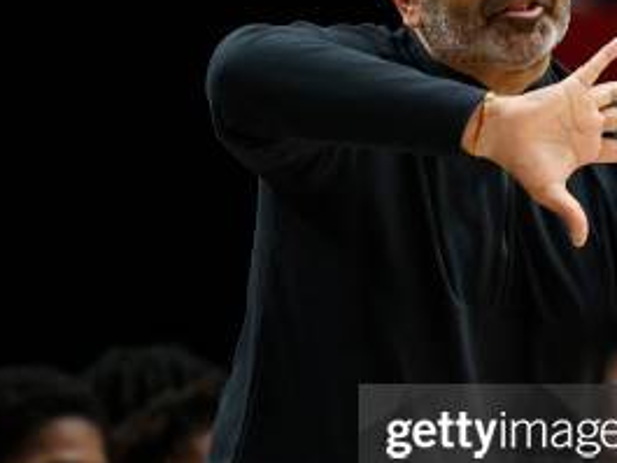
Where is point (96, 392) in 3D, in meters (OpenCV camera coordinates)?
(-0.47, 0.35, 11.85)

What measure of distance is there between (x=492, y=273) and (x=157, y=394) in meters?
5.06

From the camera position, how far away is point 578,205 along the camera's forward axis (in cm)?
602

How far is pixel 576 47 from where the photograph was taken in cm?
1527

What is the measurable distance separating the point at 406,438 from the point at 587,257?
38 centimetres

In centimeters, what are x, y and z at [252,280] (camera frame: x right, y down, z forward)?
(-7, 6, 670)

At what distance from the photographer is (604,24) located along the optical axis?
51.6 feet

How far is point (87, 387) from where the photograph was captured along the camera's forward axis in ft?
35.6

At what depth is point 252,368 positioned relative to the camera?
6.60 metres

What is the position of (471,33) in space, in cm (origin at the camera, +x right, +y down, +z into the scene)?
(20, -24, 657)

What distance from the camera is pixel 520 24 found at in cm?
654

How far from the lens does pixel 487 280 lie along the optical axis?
6609 mm

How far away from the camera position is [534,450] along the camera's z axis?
22.0ft

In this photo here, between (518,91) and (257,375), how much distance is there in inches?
19.4

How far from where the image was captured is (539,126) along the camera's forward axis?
5885mm
